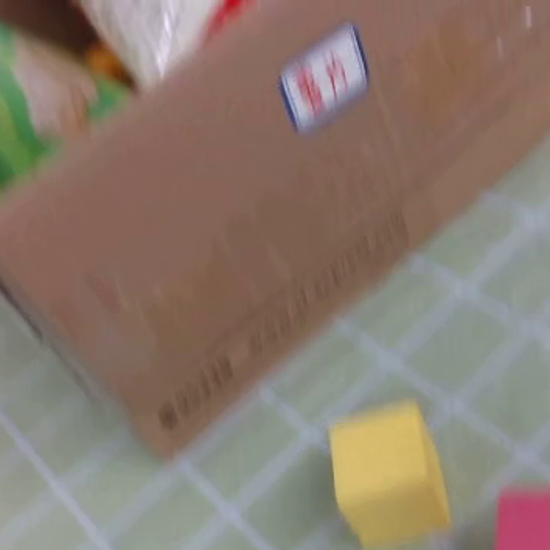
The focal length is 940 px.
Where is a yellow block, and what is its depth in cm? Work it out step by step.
Pixel: (390, 490)
Opposite edges: (369, 412), (404, 541)
Size in pixels = sqrt((404 - 369)^2 + (541 - 412)^2) = 134 px
Actual size ≈ 5.1 cm
Depth = focal length * actual size / size in pixels = 940 * 5.1 / 134 = 35.8 cm
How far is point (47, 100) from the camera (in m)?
0.349
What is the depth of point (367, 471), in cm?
34.2
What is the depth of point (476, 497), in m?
0.361
